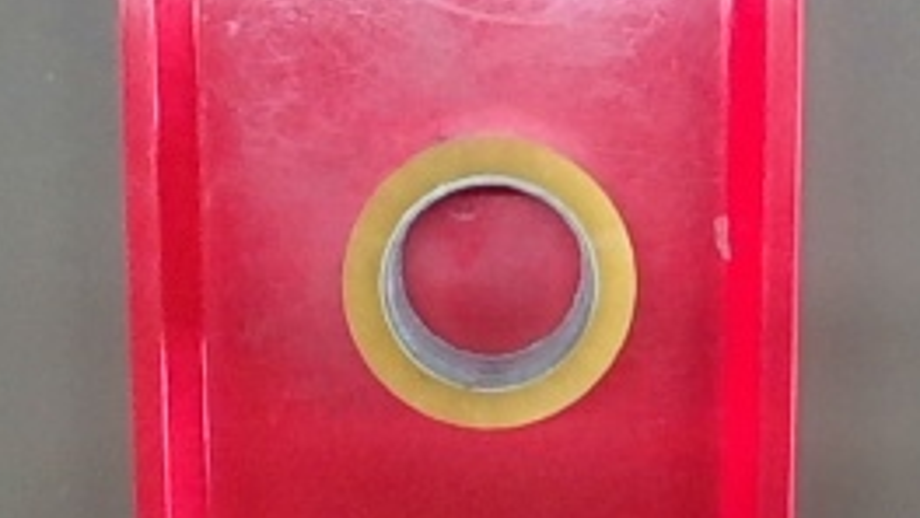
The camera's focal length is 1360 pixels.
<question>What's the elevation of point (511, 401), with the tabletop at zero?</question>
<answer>53 mm.</answer>
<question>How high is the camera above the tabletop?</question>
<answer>560 mm.</answer>
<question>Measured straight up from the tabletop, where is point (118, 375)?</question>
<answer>0 mm.</answer>
